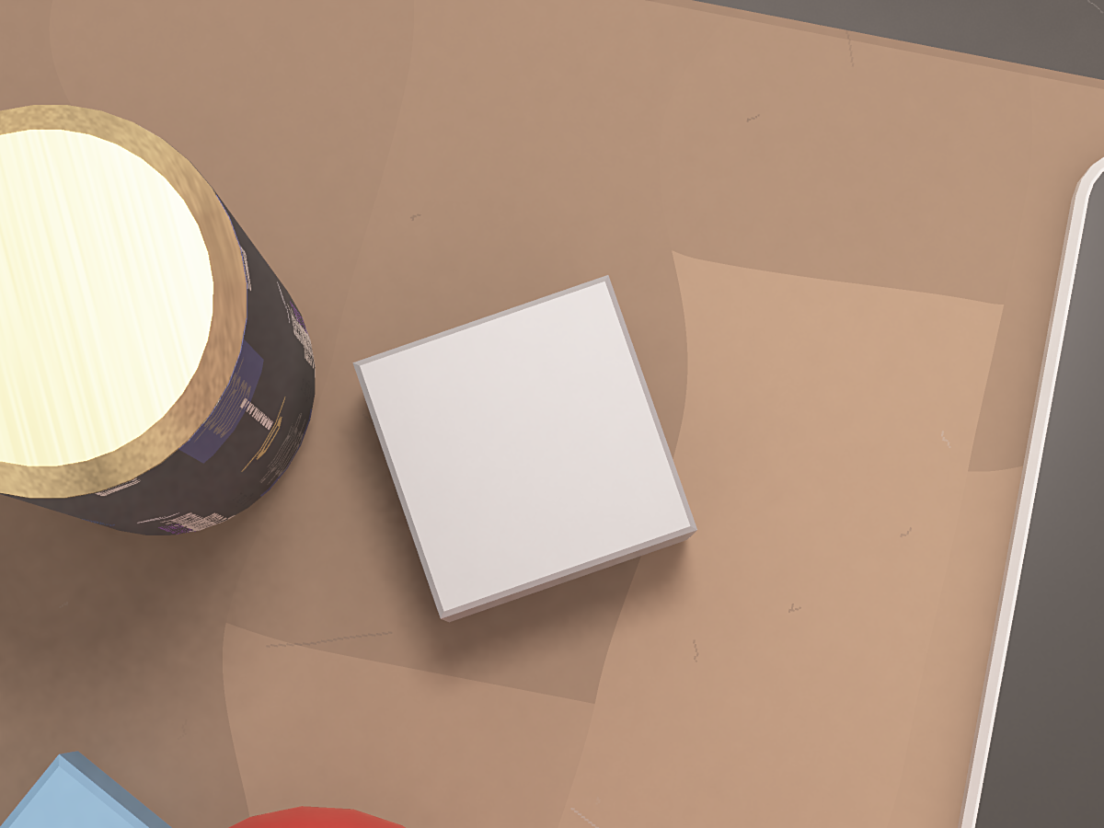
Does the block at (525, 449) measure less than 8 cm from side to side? yep
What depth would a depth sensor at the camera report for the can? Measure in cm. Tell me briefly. Along the camera's viewing axis, the can is 44.0 cm out.
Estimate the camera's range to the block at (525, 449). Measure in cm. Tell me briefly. The estimated depth of the block at (525, 449) from the camera is 53.0 cm.
